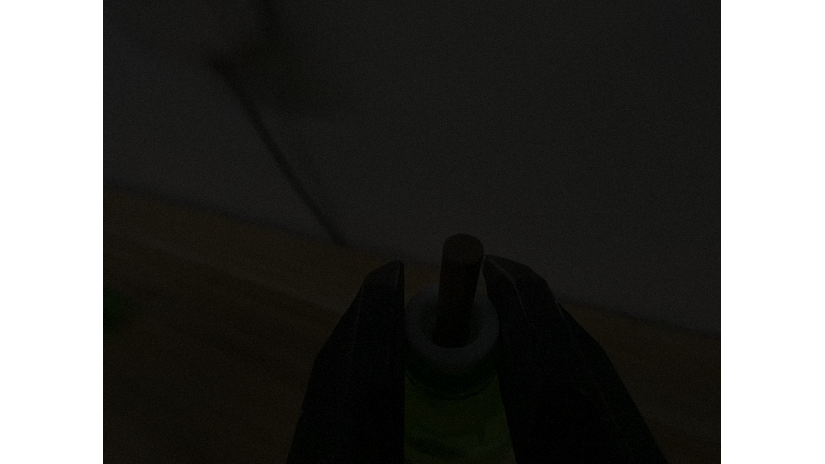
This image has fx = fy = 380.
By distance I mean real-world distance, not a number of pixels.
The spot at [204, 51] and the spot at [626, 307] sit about 27 centimetres from each other.
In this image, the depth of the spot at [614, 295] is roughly 22 centimetres.
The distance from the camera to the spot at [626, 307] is 23 centimetres.
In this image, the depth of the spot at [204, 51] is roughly 17 centimetres.
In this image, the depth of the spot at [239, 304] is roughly 30 centimetres.
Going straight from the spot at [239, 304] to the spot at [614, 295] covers 27 centimetres.
